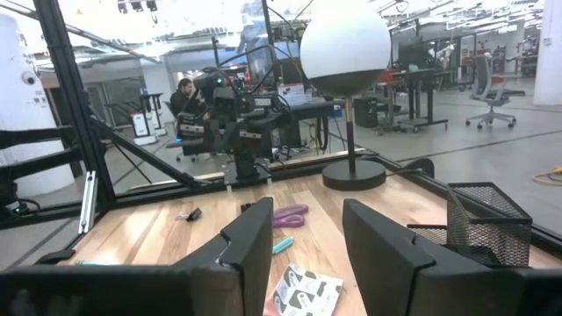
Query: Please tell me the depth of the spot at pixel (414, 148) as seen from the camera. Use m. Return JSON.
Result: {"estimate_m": 3.52}
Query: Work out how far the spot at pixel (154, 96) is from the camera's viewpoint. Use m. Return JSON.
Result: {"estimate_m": 3.72}
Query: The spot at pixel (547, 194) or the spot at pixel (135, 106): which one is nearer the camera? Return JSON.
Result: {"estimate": "spot at pixel (547, 194)"}
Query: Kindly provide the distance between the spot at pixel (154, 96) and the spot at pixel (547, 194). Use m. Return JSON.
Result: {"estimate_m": 4.23}
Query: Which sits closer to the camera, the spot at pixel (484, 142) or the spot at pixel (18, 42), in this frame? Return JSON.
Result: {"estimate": "spot at pixel (18, 42)"}
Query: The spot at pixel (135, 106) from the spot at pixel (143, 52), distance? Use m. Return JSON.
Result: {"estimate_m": 0.72}
